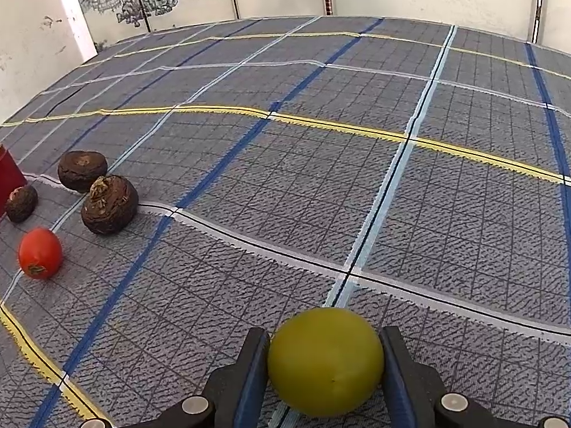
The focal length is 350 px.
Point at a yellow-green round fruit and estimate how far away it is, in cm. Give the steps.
Location: (326, 358)
Endpoints: (268, 362), (383, 362)
Apparent span = 383 - 268 = 115 px
Physical span ≈ 3.5 cm
Distance = focal length · physical span / apparent span = 350 · 3.5 / 115 = 10.7 cm
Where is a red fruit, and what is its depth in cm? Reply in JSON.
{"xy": [40, 248], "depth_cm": 15.5}
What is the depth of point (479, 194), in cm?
17.4
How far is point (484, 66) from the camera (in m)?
0.291
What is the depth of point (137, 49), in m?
0.508
